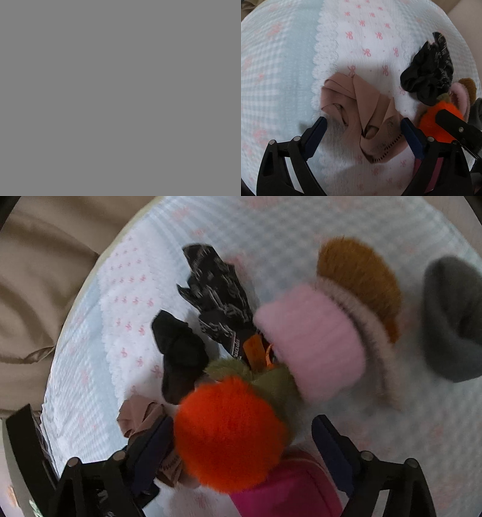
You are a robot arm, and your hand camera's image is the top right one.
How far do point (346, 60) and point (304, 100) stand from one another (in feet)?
0.271

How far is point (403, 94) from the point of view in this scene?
146 millimetres

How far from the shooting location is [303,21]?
133 millimetres

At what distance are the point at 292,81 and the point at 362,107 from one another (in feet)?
0.360

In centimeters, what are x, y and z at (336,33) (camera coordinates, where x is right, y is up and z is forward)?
(-4.3, 10.9, 14.1)

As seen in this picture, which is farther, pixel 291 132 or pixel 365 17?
pixel 365 17

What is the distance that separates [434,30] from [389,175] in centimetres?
38.7

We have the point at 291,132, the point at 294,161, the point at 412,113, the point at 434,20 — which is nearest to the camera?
the point at 294,161

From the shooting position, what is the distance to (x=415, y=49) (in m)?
0.163

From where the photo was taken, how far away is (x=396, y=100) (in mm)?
143

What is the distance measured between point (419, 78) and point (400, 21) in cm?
15.5

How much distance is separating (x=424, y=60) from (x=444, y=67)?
0.044 metres

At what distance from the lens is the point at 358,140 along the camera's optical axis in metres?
0.119

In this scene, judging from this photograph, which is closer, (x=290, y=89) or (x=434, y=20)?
(x=290, y=89)

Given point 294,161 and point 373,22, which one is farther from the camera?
point 373,22

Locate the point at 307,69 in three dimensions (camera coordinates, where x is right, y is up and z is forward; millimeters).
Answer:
(-78, 40, 127)

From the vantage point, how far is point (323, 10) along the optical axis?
143mm

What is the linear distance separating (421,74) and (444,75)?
50mm

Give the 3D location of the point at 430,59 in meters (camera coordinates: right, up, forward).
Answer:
(0.108, 0.060, 0.121)

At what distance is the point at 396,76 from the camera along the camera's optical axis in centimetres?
14.7

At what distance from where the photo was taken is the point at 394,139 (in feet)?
0.358

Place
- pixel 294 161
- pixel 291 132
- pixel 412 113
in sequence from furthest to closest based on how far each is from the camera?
pixel 412 113 → pixel 291 132 → pixel 294 161

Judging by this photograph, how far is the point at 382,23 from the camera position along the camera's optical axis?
6.24 inches
